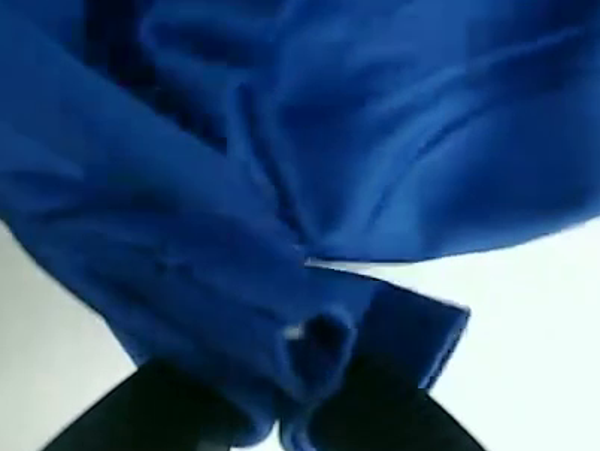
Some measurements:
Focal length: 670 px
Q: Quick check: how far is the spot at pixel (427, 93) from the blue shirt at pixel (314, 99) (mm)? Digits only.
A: 25
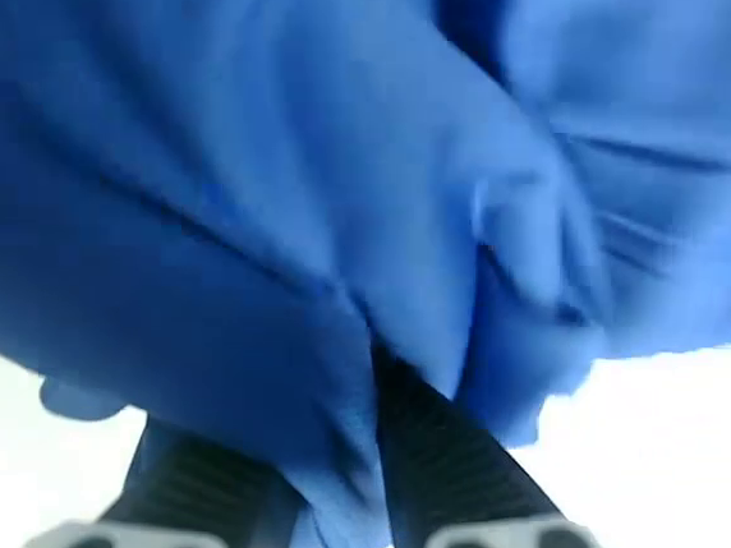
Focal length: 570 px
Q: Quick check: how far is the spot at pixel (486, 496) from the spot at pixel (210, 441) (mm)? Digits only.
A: 50
